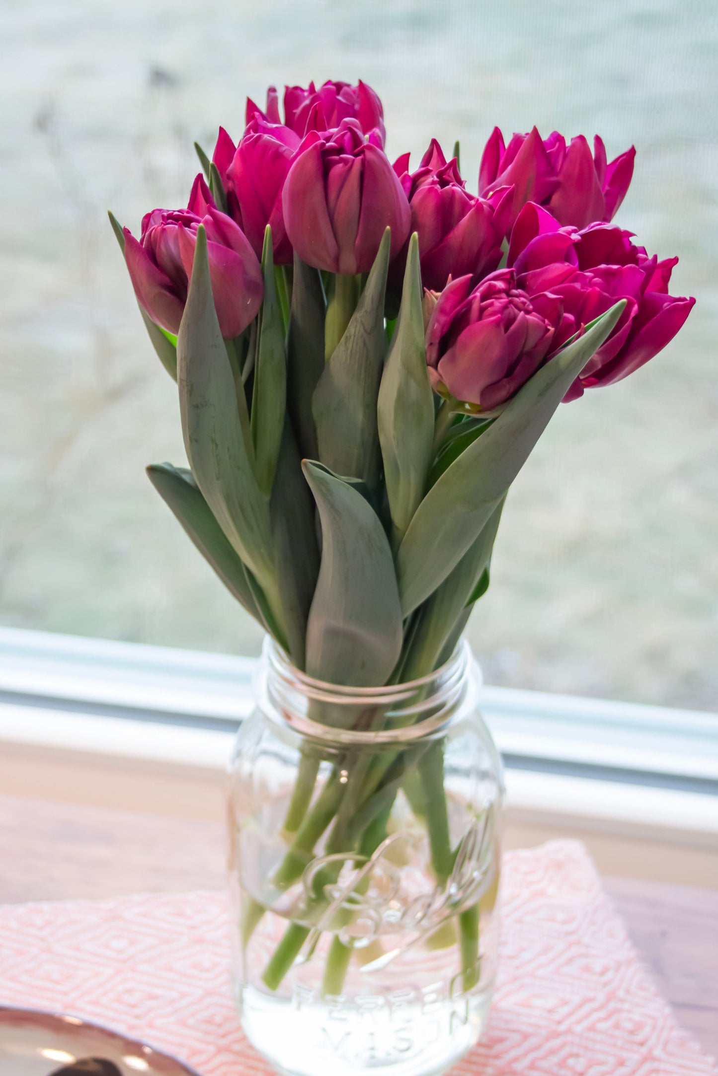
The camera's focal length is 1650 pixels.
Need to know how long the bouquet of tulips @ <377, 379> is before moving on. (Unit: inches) ~11 inches
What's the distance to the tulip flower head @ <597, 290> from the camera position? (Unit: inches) ~20 inches
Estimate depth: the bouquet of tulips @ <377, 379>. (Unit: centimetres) ~57 centimetres
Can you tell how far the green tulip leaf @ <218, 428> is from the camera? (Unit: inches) ~22 inches
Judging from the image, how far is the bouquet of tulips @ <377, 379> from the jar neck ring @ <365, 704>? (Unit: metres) ~0.14 metres
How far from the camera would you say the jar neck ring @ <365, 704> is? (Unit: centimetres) ~64 centimetres
